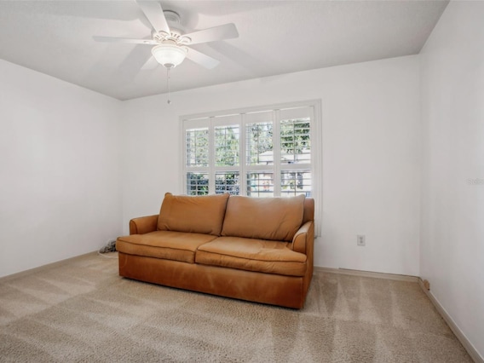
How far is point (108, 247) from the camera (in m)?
3.99
